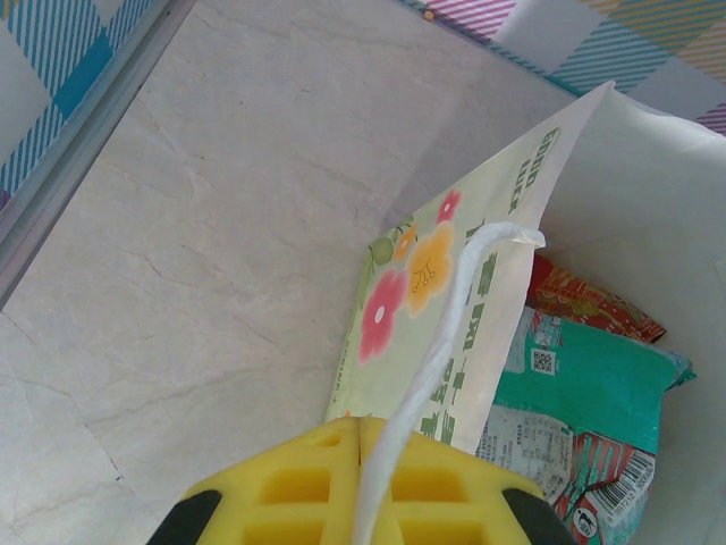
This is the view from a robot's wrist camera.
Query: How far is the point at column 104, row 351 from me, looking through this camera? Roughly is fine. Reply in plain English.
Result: The camera is 34 cm from the point at column 104, row 351.
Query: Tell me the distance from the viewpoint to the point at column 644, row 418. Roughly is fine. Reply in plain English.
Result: Close to 20 cm.
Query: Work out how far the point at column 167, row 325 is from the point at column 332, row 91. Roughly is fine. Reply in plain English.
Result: Around 27 cm.
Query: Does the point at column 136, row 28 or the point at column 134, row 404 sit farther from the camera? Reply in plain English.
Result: The point at column 136, row 28 is the farther one.
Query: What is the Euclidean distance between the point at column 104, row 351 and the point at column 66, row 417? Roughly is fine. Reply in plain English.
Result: approx 5 cm
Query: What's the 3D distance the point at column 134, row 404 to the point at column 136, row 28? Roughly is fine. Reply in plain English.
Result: My estimate is 37 cm.
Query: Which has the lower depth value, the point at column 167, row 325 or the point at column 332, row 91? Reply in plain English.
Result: The point at column 167, row 325, by the look of it.
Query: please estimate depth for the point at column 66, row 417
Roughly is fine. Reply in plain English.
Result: I'd say 32 cm.
